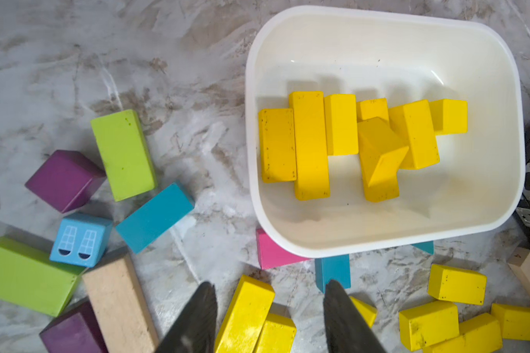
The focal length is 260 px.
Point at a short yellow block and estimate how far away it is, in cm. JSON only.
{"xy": [455, 284], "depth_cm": 26.4}
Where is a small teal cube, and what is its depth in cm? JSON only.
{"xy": [83, 234], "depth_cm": 18.2}
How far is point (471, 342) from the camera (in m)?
0.267
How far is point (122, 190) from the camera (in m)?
0.192
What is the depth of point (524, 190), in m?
0.262
